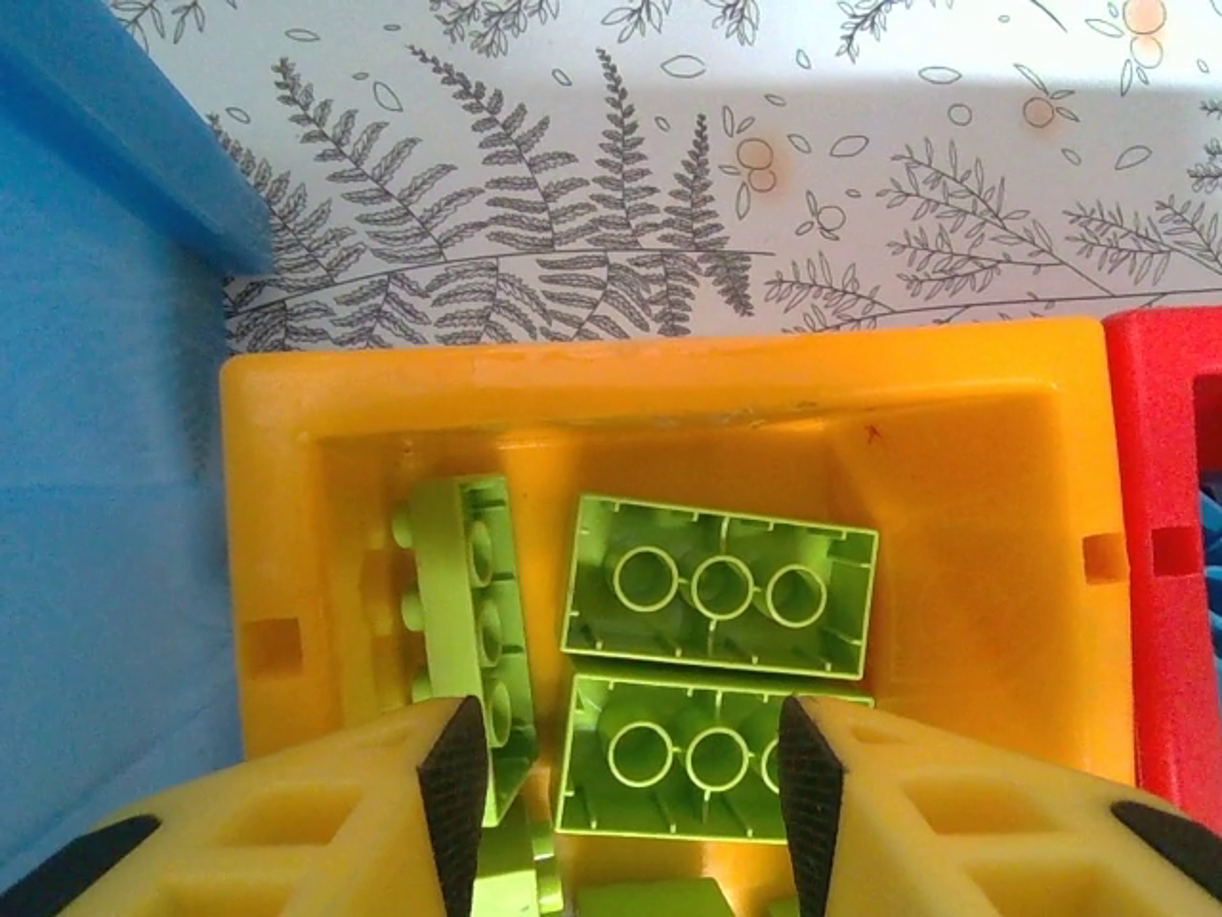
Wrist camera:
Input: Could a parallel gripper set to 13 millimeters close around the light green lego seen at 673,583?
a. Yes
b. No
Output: b.
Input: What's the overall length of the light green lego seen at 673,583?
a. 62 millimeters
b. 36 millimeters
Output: a.
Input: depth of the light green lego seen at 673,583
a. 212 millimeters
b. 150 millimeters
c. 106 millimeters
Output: b.
